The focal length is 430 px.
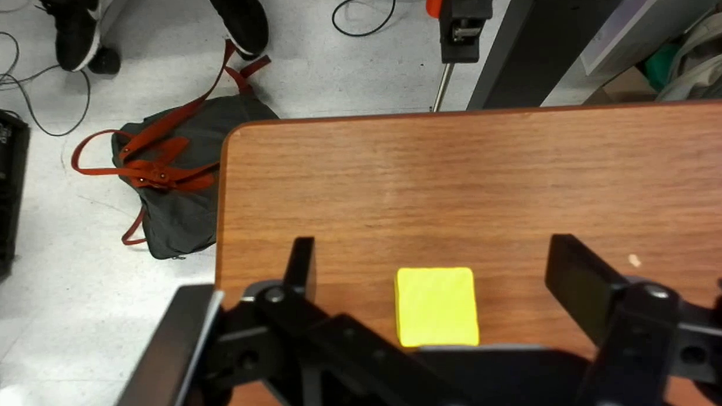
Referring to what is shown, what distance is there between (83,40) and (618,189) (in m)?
1.140

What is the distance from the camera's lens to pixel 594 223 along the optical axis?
0.657ft

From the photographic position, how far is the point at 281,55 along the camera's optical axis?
106.5cm

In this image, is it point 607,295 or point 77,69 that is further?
point 77,69

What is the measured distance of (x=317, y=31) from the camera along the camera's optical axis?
1070 millimetres

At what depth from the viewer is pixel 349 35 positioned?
1.062 metres

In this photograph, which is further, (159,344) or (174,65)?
(174,65)

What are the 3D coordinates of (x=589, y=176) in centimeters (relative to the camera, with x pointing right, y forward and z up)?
(10.9, 20.5, 1.3)

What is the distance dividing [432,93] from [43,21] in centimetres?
106.8

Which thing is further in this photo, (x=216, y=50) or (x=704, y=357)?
(x=216, y=50)

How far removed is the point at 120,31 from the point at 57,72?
195 mm

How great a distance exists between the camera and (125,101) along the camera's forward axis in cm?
107.8

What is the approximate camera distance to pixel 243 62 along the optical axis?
3.491 ft

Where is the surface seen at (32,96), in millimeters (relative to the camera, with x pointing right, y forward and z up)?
(-850, 1111, 277)

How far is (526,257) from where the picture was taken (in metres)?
0.199

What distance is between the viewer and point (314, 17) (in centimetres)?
107.8

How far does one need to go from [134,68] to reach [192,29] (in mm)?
177
